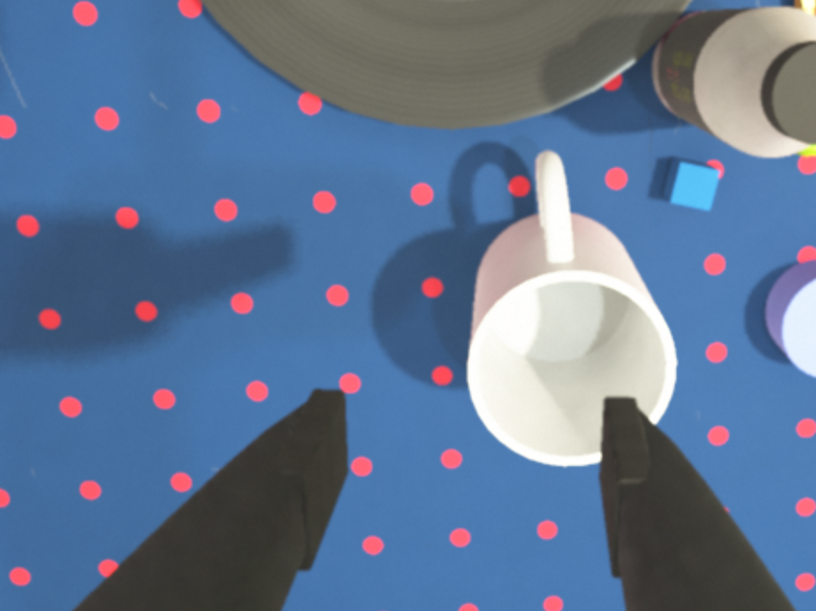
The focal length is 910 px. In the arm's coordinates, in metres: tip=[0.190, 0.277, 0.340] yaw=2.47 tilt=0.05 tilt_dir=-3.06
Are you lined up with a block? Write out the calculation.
Block: at (691, 182)
Spot straight below the gripper: (489, 202)
Error right in the image ≈ 0.091 m
Error up in the image ≈ 0.015 m
Image right, in the arm's axes = (cos(yaw), sin(yaw)) = (cos(2.47), sin(2.47)) = (-0.783, 0.622)
Image up, in the arm's axes = (-sin(yaw), cos(yaw)) = (-0.622, -0.783)
Move = error right × image right + error up × image up = 0.091 × (-0.783, 0.622) + 0.015 × (-0.622, -0.783) = (-0.081, 0.045) m
Goal = tip + move = (0.190, 0.277) + (-0.081, 0.045) = (0.109, 0.322) m
Length of the move = √((-0.081)² + 0.045²) = 0.093 m
Lined up (within 0.02 m)? 0.093 ≥ 0.02, so no
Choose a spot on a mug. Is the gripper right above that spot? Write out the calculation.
Mug: at (562, 331)
Spot straight below the gripper: (489, 202)
Error right in the image ≈ 0.036 m
Error up in the image ≈ -0.062 m
Image right, in the arm's axes = (cos(yaw), sin(yaw)) = (cos(2.47), sin(2.47)) = (-0.783, 0.622)
Image up, in the arm's axes = (-sin(yaw), cos(yaw)) = (-0.622, -0.783)
Move = error right × image right + error up × image up = 0.036 × (-0.783, 0.622) + (-0.062) × (-0.622, -0.783) = (0.010, 0.071) m
Goal = tip + move = (0.190, 0.277) + (0.010, 0.071) = (0.200, 0.348) m
Length of the move = √(0.010² + 0.071²) = 0.072 m
Lined up (within 0.02 m)? 0.072 ≥ 0.02, so no
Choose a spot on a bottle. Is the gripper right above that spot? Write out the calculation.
Bottle: at (763, 78)
Spot straight below the gripper: (489, 202)
Error right in the image ≈ 0.084 m
Error up in the image ≈ 0.068 m
Image right, in the arm's axes = (cos(yaw), sin(yaw)) = (cos(2.47), sin(2.47)) = (-0.783, 0.622)
Image up, in the arm's axes = (-sin(yaw), cos(yaw)) = (-0.622, -0.783)
Move = error right × image right + error up × image up = 0.084 × (-0.783, 0.622) + 0.068 × (-0.622, -0.783) = (-0.108, -0.001) m
Goal = tip + move = (0.190, 0.277) + (-0.108, -0.001) = (0.082, 0.276) m
Length of the move = √((-0.108)² + (-0.001)²) = 0.108 m
Lined up (within 0.02 m)? 0.108 ≥ 0.02, so no
